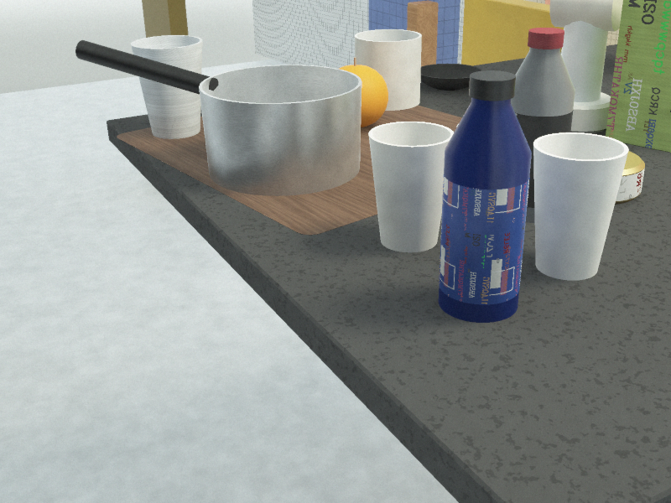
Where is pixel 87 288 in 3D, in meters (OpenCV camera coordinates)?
(-0.800, 0.120, 2.606)

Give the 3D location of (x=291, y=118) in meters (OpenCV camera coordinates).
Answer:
(-0.042, -0.128, 0.777)

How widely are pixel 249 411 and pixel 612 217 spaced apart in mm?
1404

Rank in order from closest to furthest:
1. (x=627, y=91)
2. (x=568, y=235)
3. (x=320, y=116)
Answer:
(x=568, y=235) < (x=320, y=116) < (x=627, y=91)

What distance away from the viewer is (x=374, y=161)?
2.187 feet

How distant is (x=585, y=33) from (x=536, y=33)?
0.30 meters

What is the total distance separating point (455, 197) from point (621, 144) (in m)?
0.16

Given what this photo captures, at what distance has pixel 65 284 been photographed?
2.63 metres

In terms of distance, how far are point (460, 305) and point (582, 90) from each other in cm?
50.3

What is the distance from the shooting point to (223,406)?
2.02m

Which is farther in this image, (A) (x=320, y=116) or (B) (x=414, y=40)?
(B) (x=414, y=40)

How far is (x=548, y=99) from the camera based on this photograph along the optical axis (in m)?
0.69

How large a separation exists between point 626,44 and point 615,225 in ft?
0.92

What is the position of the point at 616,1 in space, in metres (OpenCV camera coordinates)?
(0.321, -0.286, 0.922)

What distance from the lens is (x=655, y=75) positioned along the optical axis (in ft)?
2.93

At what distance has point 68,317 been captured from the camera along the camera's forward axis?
2.44m

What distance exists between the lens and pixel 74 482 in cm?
177.8

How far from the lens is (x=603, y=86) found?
1187mm

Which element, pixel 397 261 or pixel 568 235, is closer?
pixel 568 235

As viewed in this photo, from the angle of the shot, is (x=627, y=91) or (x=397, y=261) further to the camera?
(x=627, y=91)

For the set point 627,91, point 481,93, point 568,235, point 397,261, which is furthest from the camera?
point 627,91

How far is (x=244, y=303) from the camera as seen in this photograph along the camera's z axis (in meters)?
2.50

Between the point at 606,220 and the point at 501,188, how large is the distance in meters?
0.13
